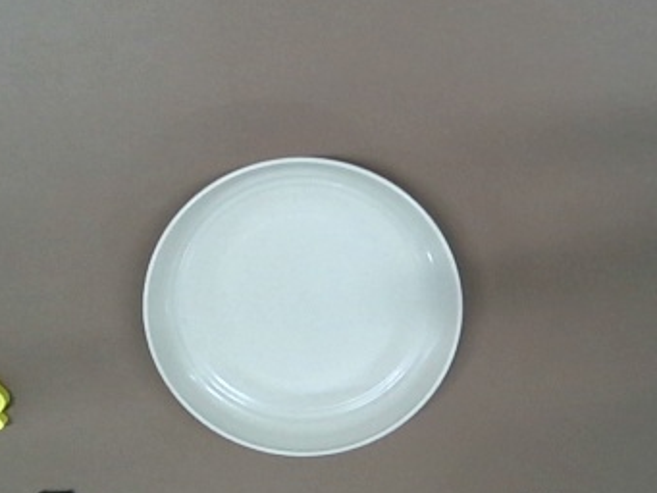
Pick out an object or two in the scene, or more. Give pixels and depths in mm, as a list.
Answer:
- beige plate (305,307): 486 mm

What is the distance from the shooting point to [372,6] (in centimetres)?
43.6

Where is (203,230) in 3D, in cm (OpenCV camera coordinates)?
(-7.8, -1.0, 46.8)

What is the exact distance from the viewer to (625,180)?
46.2cm

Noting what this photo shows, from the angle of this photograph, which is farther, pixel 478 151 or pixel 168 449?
pixel 168 449

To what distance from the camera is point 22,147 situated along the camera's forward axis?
463 mm

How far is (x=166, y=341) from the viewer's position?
479mm

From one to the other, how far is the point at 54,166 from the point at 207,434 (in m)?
0.205

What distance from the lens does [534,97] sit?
1.474 feet

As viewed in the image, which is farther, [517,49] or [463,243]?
[463,243]

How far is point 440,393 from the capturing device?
50.5cm

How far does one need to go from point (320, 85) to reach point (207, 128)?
2.92 inches

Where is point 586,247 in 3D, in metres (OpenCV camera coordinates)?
(0.166, 0.001, 0.475)

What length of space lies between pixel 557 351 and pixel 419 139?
17.2cm

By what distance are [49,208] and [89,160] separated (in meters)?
0.042

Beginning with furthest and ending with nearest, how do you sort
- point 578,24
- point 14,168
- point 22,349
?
point 22,349, point 14,168, point 578,24

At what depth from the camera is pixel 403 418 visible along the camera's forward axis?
48.9cm

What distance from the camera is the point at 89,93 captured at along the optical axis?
0.453 m
